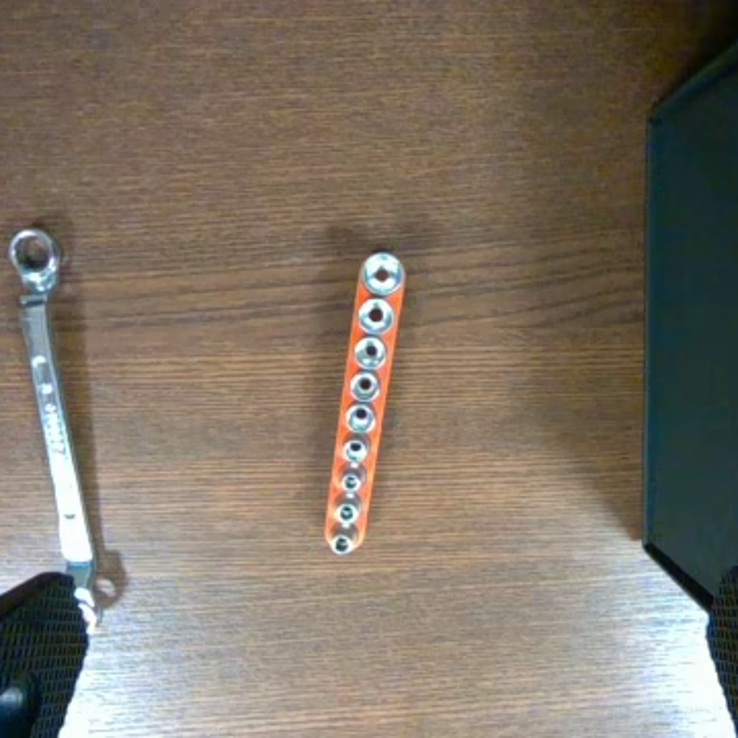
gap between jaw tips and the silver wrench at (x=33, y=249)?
24.2 cm
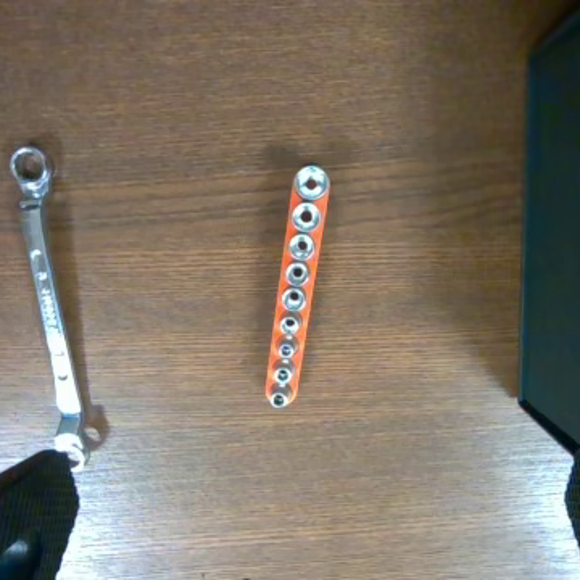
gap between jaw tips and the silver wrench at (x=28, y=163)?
24.3 cm
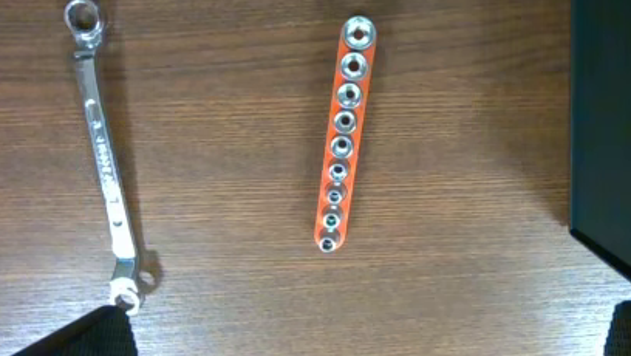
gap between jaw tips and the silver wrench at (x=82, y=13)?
24.3 cm
